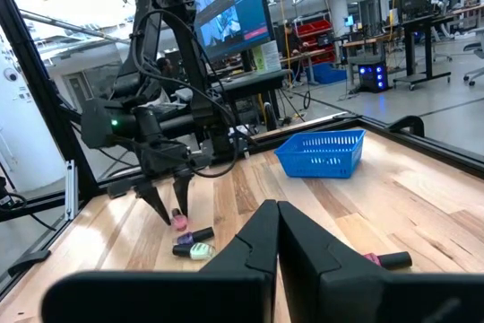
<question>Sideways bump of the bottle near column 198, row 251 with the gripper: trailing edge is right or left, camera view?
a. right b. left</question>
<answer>a</answer>
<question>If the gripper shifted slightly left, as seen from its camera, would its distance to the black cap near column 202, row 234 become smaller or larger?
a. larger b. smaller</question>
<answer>b</answer>
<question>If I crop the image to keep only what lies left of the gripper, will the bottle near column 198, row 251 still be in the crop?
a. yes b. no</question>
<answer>a</answer>
